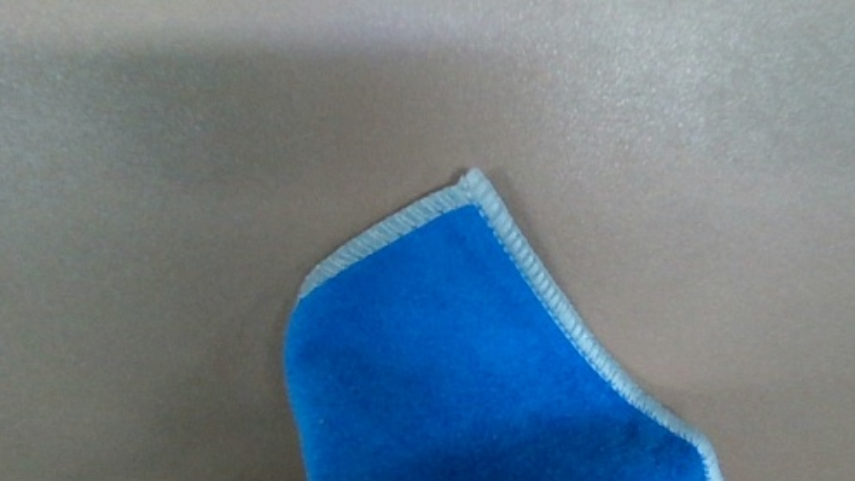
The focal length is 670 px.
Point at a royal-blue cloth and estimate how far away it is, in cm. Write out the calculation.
Position in the image: (476, 438)
Opposite edges: (308, 475), (705, 440)
Span in pixels = sqrt((705 - 308)^2 + (475 - 440)^2) = 399 px
Physical span: about 10.3 cm
Distance = focal length * physical span / span in pixels = 670 * 10.3 / 399 = 17.3 cm
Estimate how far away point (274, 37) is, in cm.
15.3
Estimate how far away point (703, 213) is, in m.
0.171
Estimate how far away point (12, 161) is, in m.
0.160
